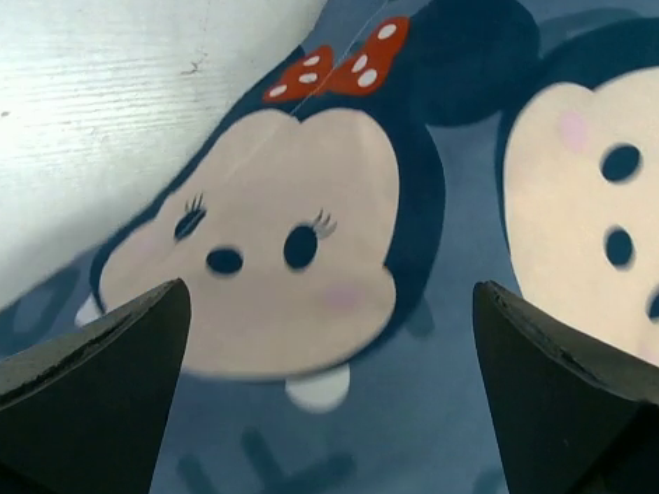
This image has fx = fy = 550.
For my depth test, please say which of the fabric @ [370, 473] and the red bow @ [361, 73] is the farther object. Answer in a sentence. In this photo, of the fabric @ [370, 473] and the red bow @ [361, 73], the more distant one is the red bow.
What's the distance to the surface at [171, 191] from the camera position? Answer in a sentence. The distance between the lens and the surface at [171, 191] is 27.4 centimeters.
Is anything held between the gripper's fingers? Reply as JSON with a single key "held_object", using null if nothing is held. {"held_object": null}
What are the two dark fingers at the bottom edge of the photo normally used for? Gripping and picking up objects
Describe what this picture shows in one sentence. Two dark gripper fingers are in front of a blue surface printed with cartoon mouse faces, one wearing a red bow with white dots, with a pale surface at the upper left.
